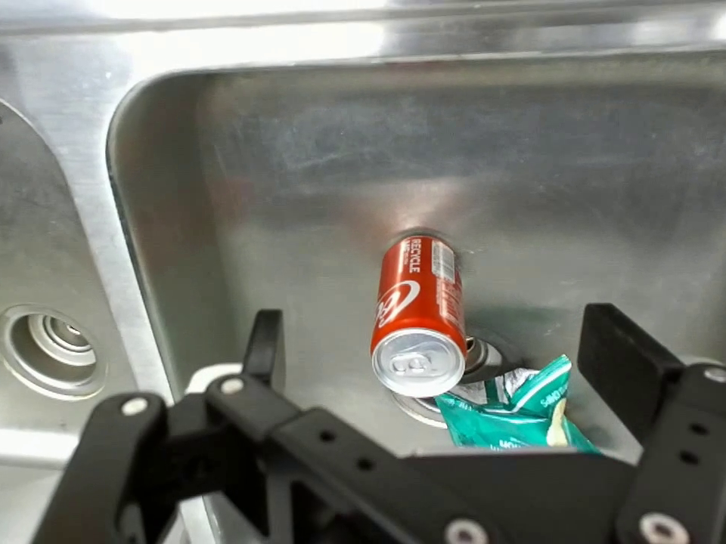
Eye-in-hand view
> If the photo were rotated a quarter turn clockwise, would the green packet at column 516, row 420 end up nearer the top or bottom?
bottom
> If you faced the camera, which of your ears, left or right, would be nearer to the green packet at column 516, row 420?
left
